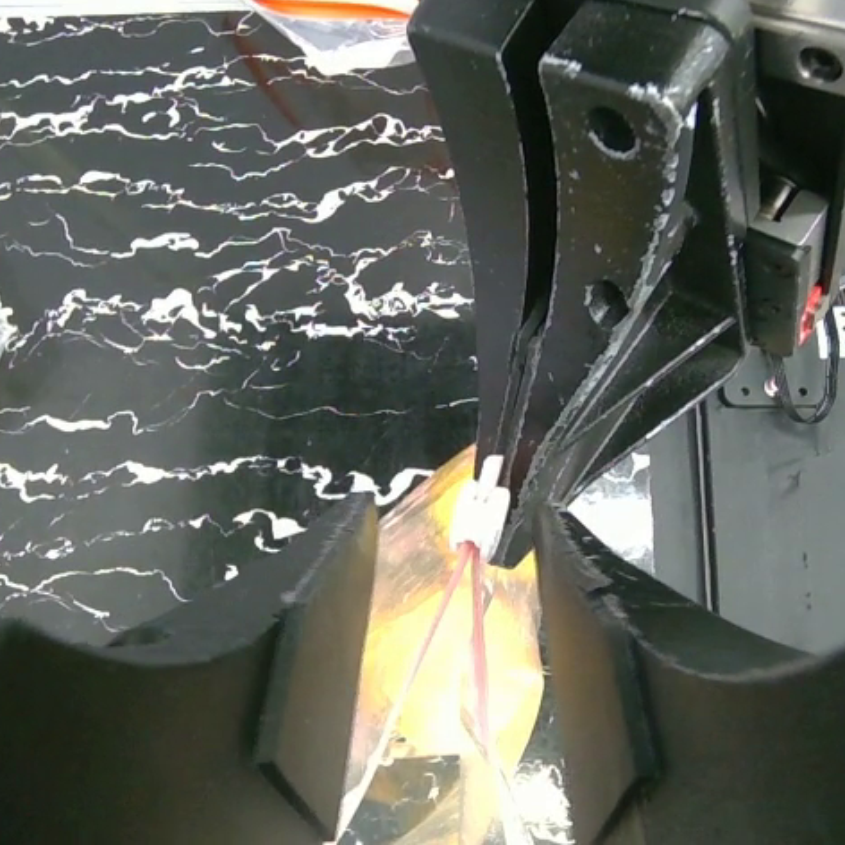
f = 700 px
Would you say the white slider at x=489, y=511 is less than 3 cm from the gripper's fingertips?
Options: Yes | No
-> Yes
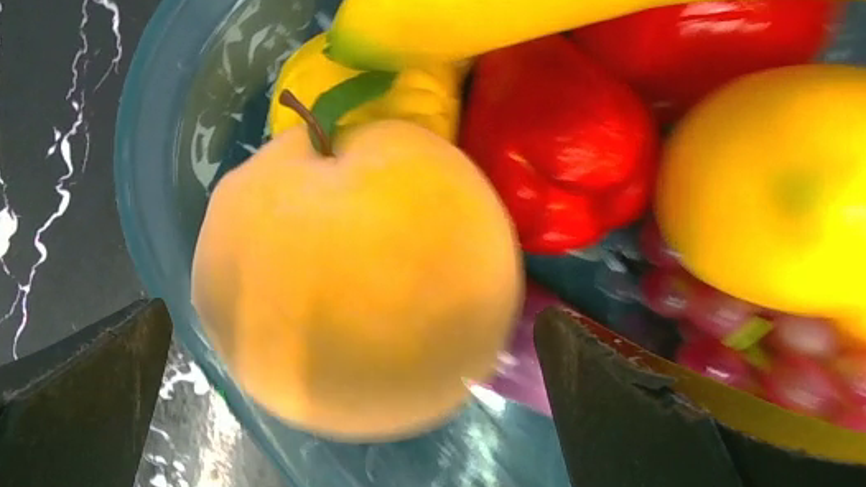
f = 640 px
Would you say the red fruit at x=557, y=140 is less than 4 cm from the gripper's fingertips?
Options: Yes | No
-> No
